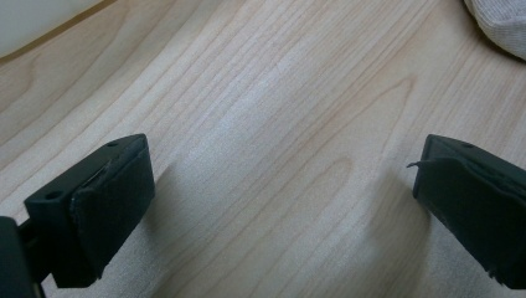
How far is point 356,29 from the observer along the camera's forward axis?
0.12 meters

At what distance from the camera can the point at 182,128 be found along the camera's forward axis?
10.5 centimetres

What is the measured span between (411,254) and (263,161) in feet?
0.19

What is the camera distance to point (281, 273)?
86mm

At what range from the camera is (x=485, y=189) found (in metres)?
0.06

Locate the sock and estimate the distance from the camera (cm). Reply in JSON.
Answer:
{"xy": [500, 21], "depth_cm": 12.2}

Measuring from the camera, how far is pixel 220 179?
0.10 meters

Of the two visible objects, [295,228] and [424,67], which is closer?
[295,228]

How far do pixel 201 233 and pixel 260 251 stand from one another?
2.0 centimetres

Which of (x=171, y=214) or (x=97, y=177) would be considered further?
(x=171, y=214)

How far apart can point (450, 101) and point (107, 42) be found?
0.15 metres

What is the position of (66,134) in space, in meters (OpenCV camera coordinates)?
(-0.077, -0.006, 0.105)

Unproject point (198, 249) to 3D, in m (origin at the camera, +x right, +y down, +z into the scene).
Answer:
(-0.021, 0.033, 0.089)

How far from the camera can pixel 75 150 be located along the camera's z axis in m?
0.10

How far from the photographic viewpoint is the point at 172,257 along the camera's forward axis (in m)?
0.09

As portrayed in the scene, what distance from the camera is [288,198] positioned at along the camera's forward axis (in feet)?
0.31

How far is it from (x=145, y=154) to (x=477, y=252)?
3.62 inches

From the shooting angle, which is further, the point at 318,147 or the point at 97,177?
the point at 318,147
